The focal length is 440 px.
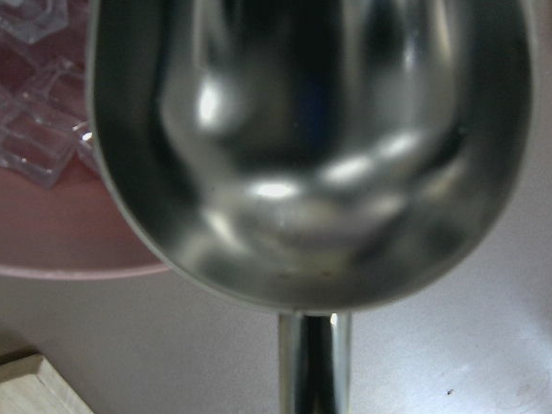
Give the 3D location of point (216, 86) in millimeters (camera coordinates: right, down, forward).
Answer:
(-16, -32, 117)

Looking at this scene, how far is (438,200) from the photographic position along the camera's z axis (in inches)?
4.79

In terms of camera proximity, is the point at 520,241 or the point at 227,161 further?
the point at 520,241

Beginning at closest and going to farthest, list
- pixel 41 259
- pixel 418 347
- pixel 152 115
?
1. pixel 152 115
2. pixel 41 259
3. pixel 418 347

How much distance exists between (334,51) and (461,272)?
24.8cm

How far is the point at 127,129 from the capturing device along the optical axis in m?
0.104

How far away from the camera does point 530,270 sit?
1.103ft

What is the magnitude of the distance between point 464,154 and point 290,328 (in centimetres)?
6.8

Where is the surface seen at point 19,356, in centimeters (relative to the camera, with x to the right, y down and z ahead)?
(-16.0, 9.3, 27.1)

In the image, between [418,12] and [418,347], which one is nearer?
[418,12]

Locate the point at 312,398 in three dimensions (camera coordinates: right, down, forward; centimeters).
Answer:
(0.8, 4.3, 10.0)

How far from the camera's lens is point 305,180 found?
0.398ft

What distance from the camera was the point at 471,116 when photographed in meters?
0.122

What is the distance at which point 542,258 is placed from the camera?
0.332 metres

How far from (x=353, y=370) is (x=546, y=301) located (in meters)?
0.168

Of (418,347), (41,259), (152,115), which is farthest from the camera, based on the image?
(418,347)

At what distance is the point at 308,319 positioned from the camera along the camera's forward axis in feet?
0.323

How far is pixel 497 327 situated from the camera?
1.198 ft

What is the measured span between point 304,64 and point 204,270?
6.2cm

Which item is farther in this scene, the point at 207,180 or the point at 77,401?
the point at 77,401

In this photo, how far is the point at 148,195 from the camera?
106mm

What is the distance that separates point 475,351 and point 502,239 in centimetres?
12.0

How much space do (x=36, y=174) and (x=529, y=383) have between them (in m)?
0.462
